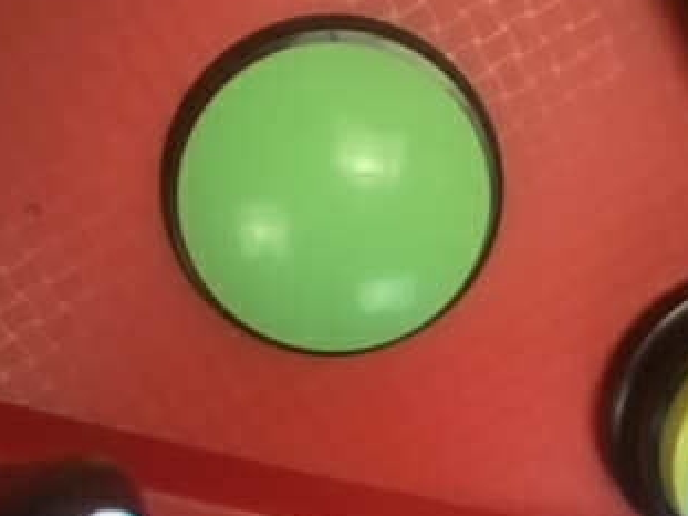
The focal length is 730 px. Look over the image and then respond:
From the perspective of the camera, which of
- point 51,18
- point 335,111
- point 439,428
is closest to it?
point 335,111

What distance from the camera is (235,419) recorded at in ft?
0.679

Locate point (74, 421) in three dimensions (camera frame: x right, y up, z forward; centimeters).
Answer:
(-7.3, -4.4, 20.5)

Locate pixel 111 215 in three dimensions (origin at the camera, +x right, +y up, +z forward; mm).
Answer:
(-60, 11, 194)

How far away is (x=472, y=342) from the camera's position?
20.5 cm

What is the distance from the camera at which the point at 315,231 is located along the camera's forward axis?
0.162 metres

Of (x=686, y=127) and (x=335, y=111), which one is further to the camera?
(x=686, y=127)

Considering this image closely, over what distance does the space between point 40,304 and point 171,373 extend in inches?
1.49

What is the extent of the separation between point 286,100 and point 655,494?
146 millimetres

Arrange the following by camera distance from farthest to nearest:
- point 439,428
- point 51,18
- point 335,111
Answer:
point 439,428, point 51,18, point 335,111

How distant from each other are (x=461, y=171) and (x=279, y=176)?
0.040 metres

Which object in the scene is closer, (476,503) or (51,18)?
(51,18)

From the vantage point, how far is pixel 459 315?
20.3 cm

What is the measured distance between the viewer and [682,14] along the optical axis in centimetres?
18.9

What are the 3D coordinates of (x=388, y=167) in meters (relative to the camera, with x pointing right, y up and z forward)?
(0.009, 0.020, 0.160)

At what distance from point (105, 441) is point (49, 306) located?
0.039m

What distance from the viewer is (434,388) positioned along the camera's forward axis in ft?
0.680

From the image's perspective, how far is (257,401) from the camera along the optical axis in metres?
0.206

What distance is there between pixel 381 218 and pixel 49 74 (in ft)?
0.304

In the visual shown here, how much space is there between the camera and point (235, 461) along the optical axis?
0.683 feet

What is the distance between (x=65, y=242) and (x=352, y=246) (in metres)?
0.080

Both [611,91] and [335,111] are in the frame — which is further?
[611,91]

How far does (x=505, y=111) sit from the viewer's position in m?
0.192
